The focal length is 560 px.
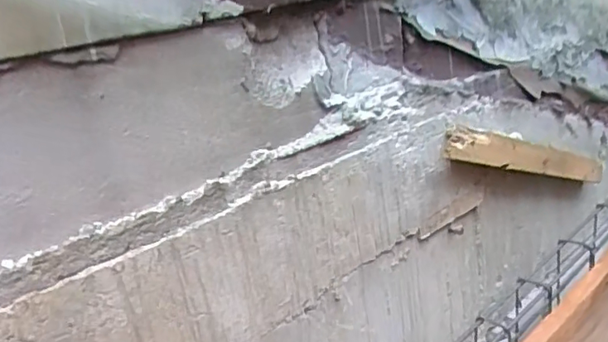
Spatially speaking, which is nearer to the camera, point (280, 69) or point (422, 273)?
point (280, 69)

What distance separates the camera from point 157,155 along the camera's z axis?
66.5cm

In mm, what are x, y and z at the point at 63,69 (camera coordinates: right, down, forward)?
(-239, -100, 555)

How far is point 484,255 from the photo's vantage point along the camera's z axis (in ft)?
4.105

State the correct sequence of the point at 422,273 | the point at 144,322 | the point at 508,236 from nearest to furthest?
the point at 144,322 → the point at 422,273 → the point at 508,236

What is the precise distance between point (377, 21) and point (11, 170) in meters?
0.583

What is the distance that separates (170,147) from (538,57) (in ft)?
3.033

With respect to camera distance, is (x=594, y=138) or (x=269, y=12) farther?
(x=594, y=138)

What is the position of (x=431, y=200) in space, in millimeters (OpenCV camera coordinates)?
(234, 55, 1029)

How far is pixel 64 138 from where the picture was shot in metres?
0.582

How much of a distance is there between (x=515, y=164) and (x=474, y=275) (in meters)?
0.257

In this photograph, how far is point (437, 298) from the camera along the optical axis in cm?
110.0

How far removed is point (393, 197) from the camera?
943mm

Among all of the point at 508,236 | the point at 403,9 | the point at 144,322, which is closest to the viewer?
the point at 144,322

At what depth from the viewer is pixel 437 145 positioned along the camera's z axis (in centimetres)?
102.0

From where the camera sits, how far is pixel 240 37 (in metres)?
0.710

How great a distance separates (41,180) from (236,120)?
247mm

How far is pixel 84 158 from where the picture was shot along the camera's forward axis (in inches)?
23.75

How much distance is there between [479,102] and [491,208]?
0.795 feet

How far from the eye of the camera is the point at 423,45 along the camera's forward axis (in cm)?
99.2

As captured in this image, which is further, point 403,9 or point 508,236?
point 508,236

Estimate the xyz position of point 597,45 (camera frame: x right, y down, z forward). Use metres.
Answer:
(0.768, -0.327, 1.468)

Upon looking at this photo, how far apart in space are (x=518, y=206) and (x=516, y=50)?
361 millimetres
